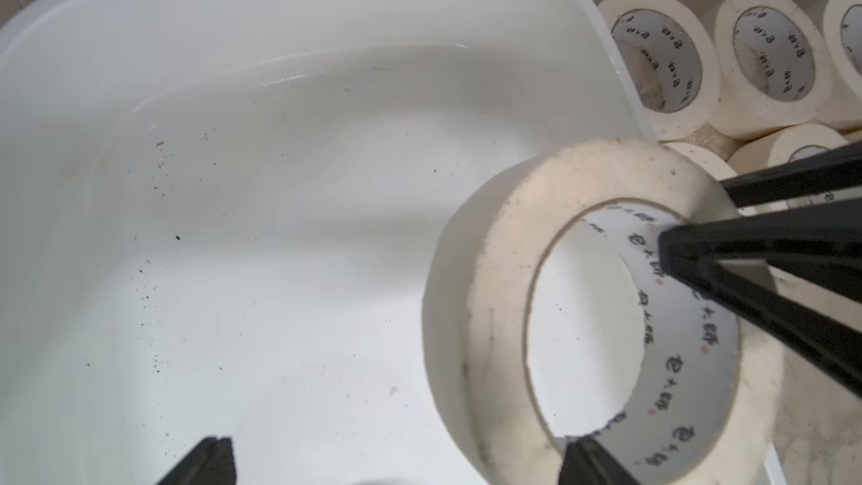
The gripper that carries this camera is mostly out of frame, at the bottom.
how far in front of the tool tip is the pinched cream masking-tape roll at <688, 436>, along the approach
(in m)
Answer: ~0.029 meters.
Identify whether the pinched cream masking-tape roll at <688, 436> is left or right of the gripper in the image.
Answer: Right.
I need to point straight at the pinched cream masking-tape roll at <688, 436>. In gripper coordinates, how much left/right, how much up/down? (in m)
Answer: Right 0.091 meters and down 0.031 meters.
